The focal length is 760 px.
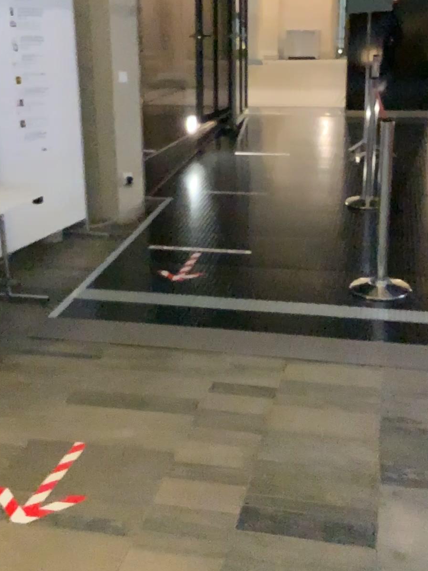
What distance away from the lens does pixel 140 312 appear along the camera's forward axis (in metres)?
4.31

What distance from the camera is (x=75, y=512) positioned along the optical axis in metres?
2.60

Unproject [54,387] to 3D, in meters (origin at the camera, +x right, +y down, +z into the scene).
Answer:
(-0.72, 0.46, 3.49)

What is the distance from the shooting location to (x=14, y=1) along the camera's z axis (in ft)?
15.2

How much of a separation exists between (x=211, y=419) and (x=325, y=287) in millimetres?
1769

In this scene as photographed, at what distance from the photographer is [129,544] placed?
245cm

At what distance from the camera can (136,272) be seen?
192 inches

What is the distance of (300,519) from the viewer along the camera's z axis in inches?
101

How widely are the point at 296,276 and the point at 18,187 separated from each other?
5.91 ft

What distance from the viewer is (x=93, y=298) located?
451 centimetres

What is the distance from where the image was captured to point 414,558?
7.78 feet

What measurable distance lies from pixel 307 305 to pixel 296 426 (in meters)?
1.28

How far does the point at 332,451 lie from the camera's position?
9.70 ft

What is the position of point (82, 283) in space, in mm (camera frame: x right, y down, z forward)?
(-805, -12, 4706)

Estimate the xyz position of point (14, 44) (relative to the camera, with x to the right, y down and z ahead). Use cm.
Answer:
(-124, -150, 469)
